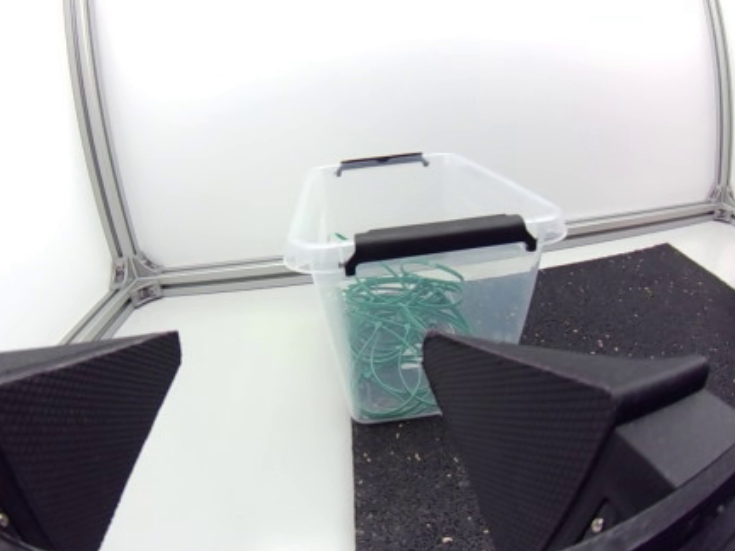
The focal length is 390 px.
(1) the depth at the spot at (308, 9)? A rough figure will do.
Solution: 47 cm
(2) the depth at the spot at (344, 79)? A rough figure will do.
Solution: 52 cm
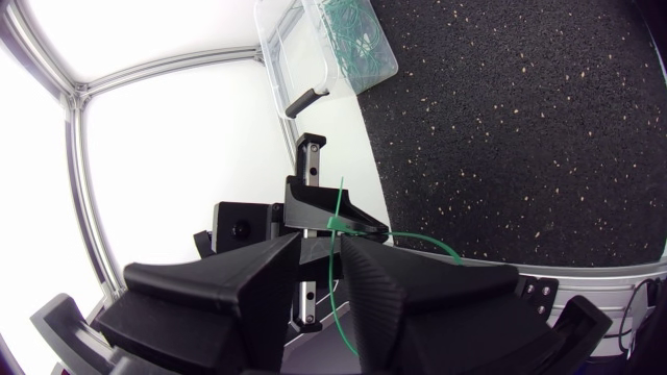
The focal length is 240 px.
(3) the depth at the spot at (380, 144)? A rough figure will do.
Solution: 48 cm
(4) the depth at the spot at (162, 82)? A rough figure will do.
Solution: 62 cm
